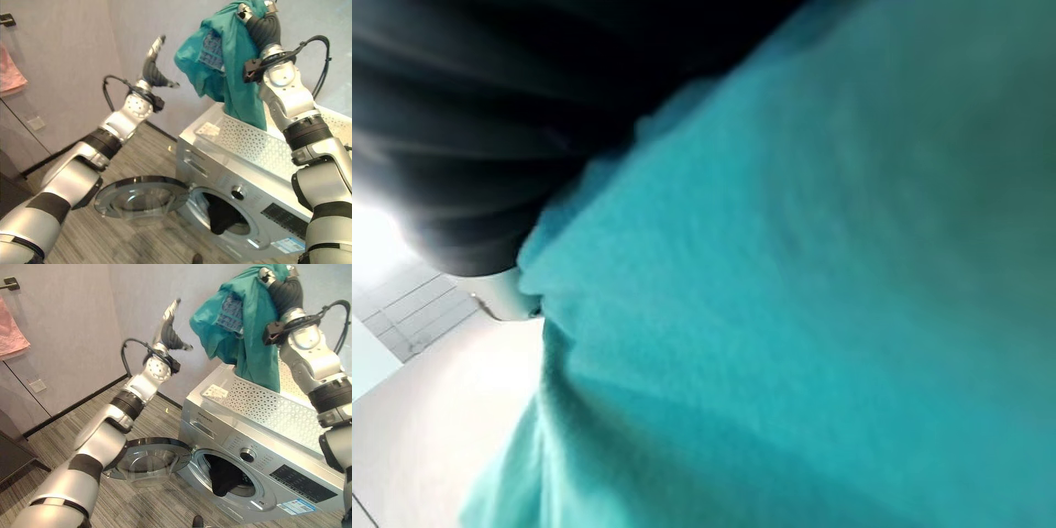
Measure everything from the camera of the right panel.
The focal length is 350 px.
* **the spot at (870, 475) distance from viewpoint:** 2.6 in
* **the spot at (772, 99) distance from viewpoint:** 2.6 in
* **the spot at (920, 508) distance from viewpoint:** 2.5 in
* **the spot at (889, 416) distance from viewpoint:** 2.7 in
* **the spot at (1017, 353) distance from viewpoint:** 2.4 in
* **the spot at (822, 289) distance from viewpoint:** 2.9 in
